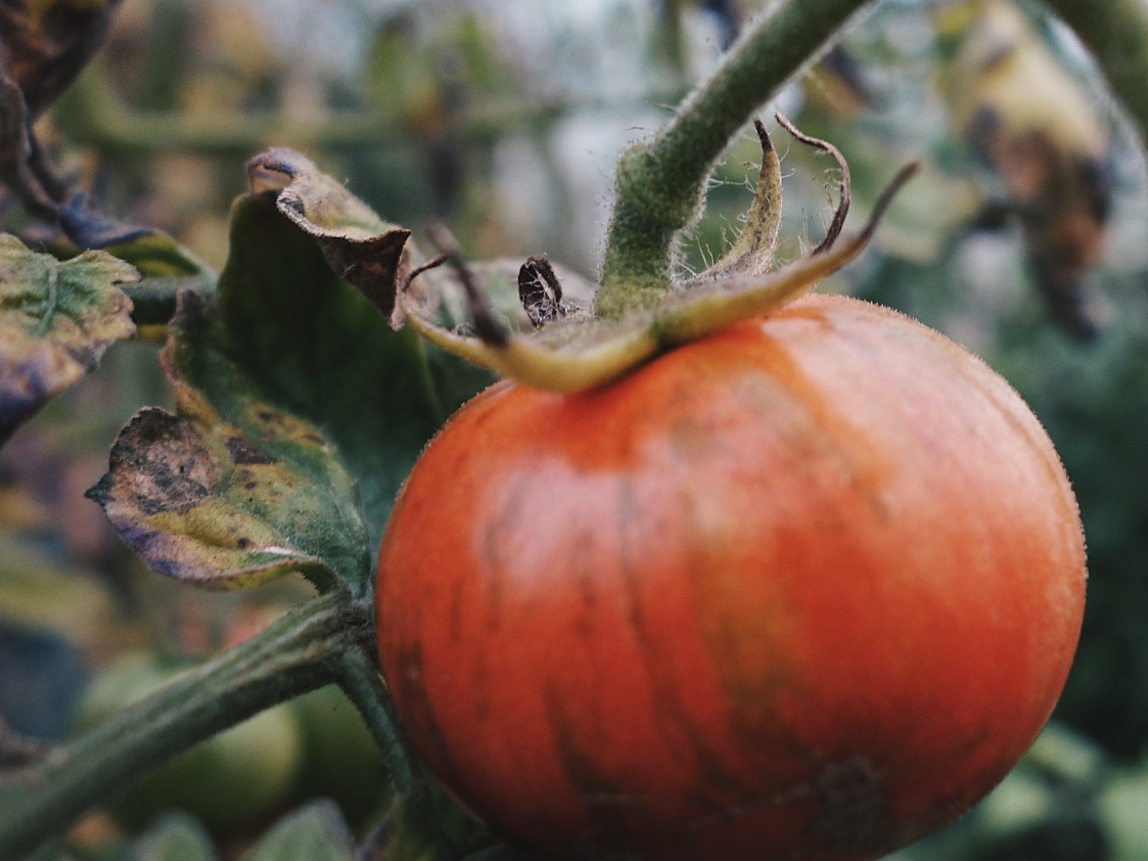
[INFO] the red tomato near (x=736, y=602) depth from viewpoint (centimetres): 14
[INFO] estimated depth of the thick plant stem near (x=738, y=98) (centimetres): 16
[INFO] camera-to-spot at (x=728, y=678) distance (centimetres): 14
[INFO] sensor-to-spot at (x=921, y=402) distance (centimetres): 15
